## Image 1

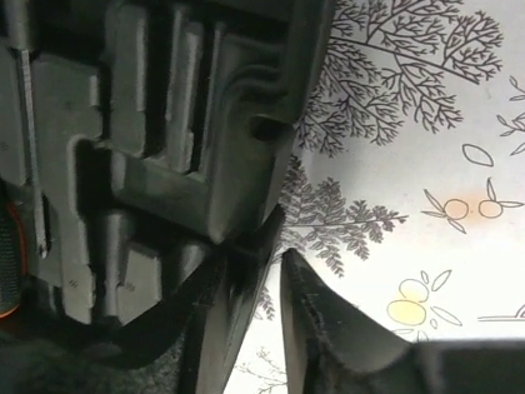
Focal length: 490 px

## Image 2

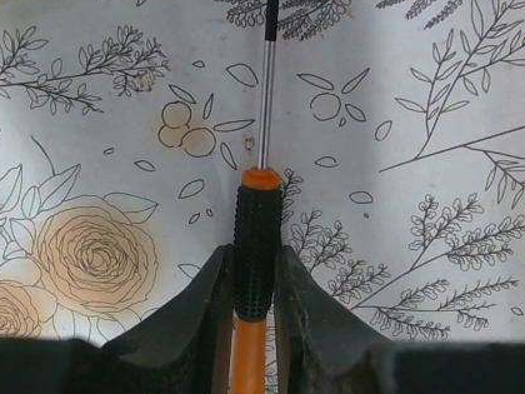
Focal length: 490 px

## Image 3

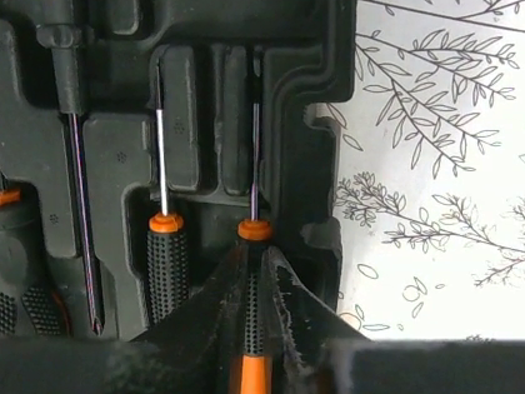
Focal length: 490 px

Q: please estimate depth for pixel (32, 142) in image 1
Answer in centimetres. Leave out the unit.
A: 15.3
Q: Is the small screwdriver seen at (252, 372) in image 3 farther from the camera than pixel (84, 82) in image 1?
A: Yes
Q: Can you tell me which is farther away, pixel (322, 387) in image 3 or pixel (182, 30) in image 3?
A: pixel (182, 30) in image 3
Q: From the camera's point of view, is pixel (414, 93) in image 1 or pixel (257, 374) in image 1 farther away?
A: pixel (257, 374) in image 1
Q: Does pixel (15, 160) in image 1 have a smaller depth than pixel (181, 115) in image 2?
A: No
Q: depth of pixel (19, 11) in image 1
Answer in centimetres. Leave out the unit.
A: 13.2
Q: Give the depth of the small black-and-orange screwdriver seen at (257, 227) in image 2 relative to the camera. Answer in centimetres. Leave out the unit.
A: 13.7
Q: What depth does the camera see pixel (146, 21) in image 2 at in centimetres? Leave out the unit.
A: 12.7
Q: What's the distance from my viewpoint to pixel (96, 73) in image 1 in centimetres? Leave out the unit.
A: 13.2
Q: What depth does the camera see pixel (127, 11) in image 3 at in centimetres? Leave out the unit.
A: 14.1
